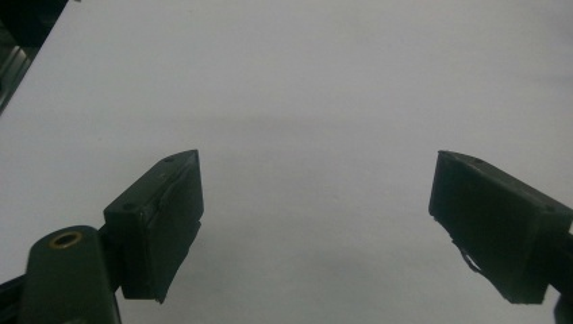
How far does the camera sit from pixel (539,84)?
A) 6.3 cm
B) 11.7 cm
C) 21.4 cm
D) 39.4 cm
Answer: C
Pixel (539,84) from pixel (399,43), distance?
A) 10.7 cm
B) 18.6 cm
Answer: A
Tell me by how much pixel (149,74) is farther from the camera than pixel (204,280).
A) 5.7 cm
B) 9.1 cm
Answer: A
